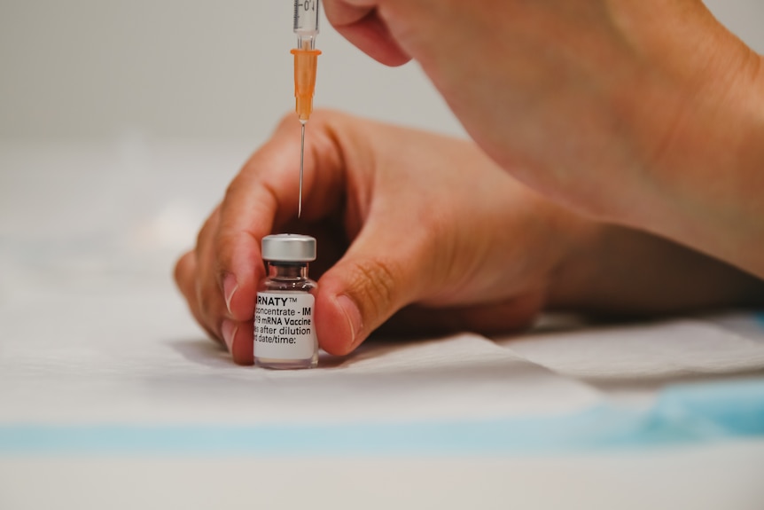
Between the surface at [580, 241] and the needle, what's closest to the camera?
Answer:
The needle, I think.
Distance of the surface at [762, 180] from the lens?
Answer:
Roughly 29.7 centimetres.
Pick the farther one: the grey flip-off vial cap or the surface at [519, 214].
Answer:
The surface at [519, 214] is deeper.
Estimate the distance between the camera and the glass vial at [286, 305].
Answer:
The camera is 29.6 centimetres from the glass vial at [286, 305].
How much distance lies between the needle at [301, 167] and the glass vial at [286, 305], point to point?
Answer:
Roughly 4.2 centimetres.
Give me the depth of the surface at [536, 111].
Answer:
29.0 centimetres or so.
